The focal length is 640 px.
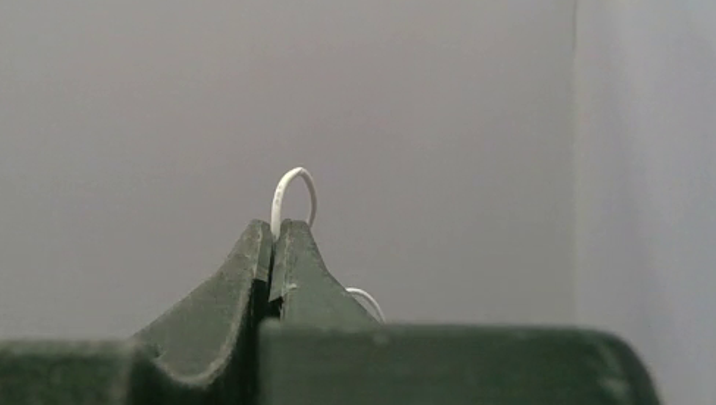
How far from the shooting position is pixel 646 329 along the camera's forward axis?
0.573 metres

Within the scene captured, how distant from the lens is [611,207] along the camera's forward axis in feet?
1.989

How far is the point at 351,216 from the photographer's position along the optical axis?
662mm

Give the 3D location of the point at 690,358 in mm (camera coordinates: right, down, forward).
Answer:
(253, 118, 513)

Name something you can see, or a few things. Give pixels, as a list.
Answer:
- white cable [278, 207]

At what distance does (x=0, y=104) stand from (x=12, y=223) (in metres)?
0.123

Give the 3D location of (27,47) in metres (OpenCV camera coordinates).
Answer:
(-0.320, -0.149, 0.581)

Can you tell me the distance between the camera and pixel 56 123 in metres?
0.604

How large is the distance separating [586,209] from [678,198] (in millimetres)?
168

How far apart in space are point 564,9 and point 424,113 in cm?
16.6

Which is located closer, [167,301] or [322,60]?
[322,60]

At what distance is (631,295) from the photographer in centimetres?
59.1

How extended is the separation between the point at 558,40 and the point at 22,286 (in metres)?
0.600

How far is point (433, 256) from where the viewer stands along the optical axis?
683 mm

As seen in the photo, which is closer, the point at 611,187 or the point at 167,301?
the point at 611,187

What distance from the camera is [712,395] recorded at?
49.3 cm

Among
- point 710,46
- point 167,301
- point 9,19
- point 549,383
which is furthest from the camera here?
point 167,301

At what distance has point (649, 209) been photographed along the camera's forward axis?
1.756 ft
